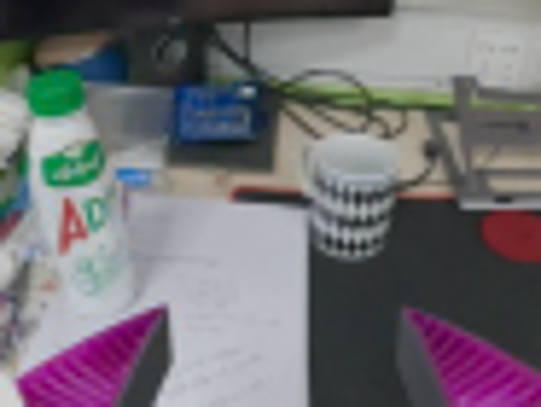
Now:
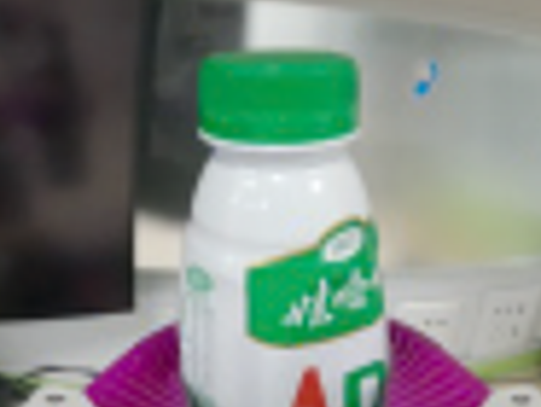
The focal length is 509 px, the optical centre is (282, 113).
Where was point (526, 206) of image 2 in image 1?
out of view
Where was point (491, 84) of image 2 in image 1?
out of view
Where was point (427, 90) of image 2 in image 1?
out of view
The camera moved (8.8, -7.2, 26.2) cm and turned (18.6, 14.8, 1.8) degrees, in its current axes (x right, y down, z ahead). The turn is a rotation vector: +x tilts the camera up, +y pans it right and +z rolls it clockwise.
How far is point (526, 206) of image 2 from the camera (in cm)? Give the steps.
Same point in image 1: out of view, so can't triangulate
Depth: about 52.6 cm
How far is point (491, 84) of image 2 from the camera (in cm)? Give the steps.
Same point in image 1: out of view, so can't triangulate
Depth: about 49.4 cm
